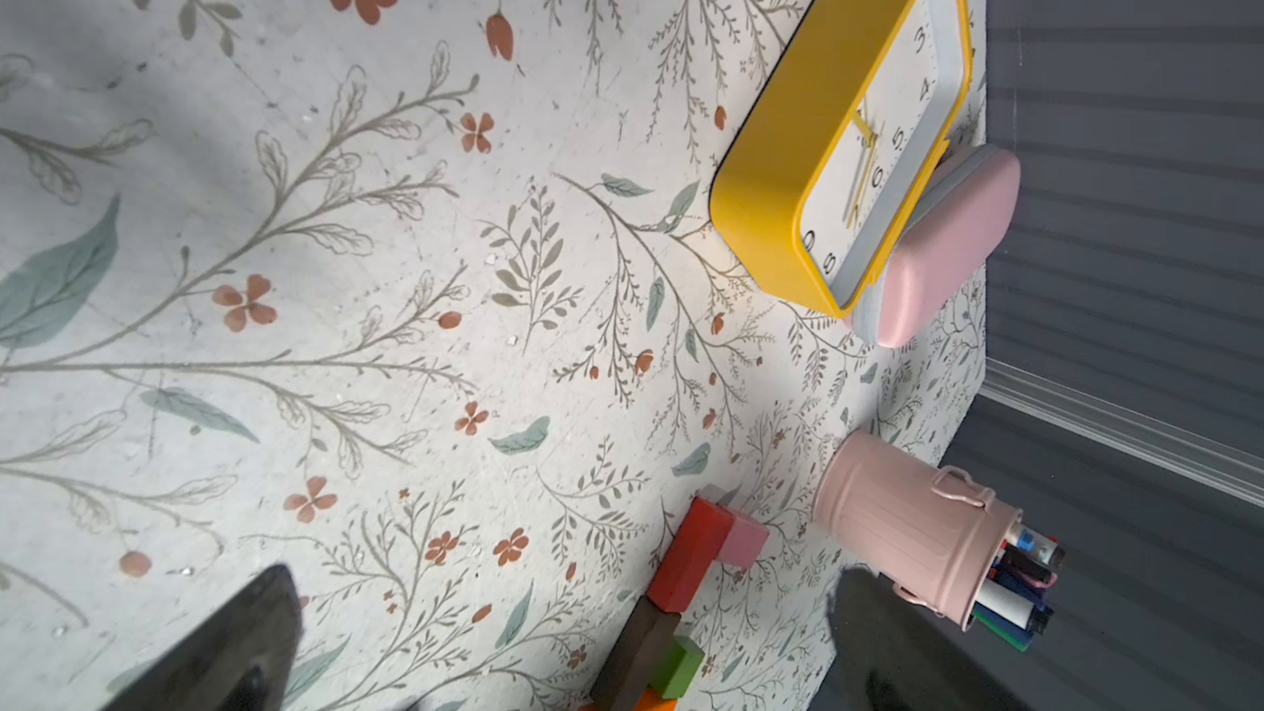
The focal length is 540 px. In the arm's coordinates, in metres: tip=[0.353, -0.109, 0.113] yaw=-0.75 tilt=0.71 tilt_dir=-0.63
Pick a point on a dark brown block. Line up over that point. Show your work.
Dark brown block: pixel (637, 652)
Spot straight below the gripper: (365, 375)
Error right in the picture ≈ 0.114 m
Error up in the picture ≈ -0.201 m
Picture right, in the arm's axes = (cos(yaw), sin(yaw)) = (cos(-0.75), sin(-0.75)) = (0.732, -0.682)
Picture up, in the arm's axes = (-sin(yaw), cos(yaw)) = (0.682, 0.732)
Move = error right × picture right + error up × picture up = 0.114 × (0.732, -0.682) + (-0.201) × (0.682, 0.732) = (-0.054, -0.225) m
Target = tip + move = (0.353, -0.109) + (-0.054, -0.225) = (0.299, -0.334) m
Length of the move = √((-0.054)² + (-0.225)²) = 0.231 m
Lined up before moving (within 0.02 m)? 0.231 ≥ 0.02, so no
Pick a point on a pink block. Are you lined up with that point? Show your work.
Pink block: pixel (749, 535)
Spot straight below the gripper: (365, 375)
Error right in the picture ≈ 0.209 m
Error up in the picture ≈ -0.180 m
Picture right, in the arm's axes = (cos(yaw), sin(yaw)) = (cos(-0.75), sin(-0.75)) = (0.732, -0.682)
Picture up, in the arm's axes = (-sin(yaw), cos(yaw)) = (0.682, 0.732)
Move = error right × picture right + error up × picture up = 0.209 × (0.732, -0.682) + (-0.180) × (0.682, 0.732) = (0.030, -0.274) m
Target = tip + move = (0.353, -0.109) + (0.030, -0.274) = (0.383, -0.383) m
Length of the move = √(0.030² + (-0.274)²) = 0.276 m
Lined up (within 0.02 m)? 0.276 ≥ 0.02, so no
